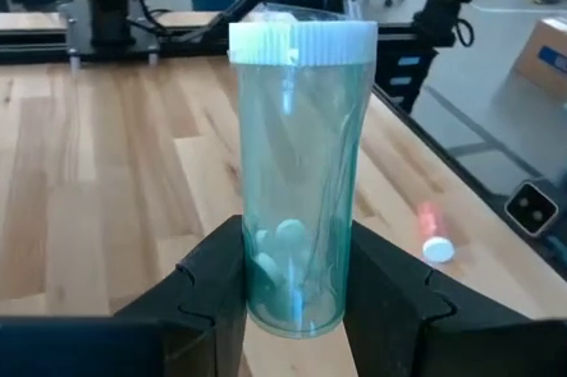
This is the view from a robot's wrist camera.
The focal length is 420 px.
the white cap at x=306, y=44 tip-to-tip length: 28 mm
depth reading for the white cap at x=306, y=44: 73 mm
